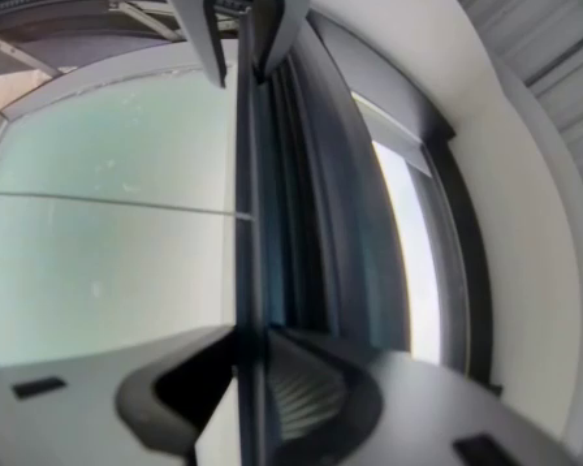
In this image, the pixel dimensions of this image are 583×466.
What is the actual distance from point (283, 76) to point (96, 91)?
44.1 cm

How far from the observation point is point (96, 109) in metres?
0.22

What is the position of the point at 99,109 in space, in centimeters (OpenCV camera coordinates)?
(-35.3, -24.3, 22.4)

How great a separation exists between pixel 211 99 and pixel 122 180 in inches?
7.69

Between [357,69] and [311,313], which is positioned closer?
[311,313]

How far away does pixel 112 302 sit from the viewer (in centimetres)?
16.0

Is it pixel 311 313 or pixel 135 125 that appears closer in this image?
pixel 311 313

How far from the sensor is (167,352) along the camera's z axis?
0.188 feet

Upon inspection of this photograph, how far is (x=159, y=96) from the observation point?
0.837 ft

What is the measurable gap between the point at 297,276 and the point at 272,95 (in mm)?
150

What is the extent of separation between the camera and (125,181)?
202mm

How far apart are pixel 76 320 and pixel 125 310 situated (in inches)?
3.17

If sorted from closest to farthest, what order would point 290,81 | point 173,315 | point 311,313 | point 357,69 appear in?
point 311,313, point 290,81, point 173,315, point 357,69

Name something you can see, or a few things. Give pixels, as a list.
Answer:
- bar (245, 205)

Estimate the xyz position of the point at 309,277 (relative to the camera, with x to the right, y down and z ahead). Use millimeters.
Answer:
(11, 28, 121)

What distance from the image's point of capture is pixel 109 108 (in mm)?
229

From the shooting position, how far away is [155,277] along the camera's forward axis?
182mm

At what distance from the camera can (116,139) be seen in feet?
0.71
